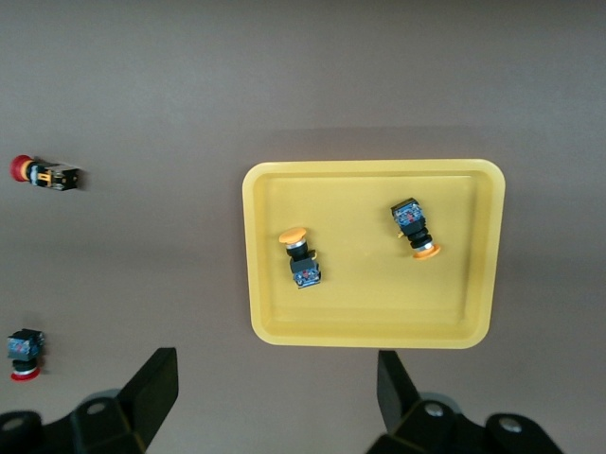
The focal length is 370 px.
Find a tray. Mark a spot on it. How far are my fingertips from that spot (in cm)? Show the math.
Where the fingertips would meet: at (281, 361), depth ≈ 16.4 cm
Tray: at (370, 306), depth ≈ 54.2 cm
Ahead = object depth - fingertip depth = 54.2 - 16.4 = 37.8 cm
Right of the fingertips ≈ 10.8 cm
Down from the fingertips ≈ 5.6 cm
Straight-line distance = sqrt(ahead^2 + right^2 + down^2) = sqrt(37.8^2 + 10.8^2 + 5.6^2) = 39.7 cm
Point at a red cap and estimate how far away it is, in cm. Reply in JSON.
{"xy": [19, 168], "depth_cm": 50.2}
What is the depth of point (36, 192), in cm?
53.9
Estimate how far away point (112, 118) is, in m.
0.50
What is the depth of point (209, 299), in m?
0.56
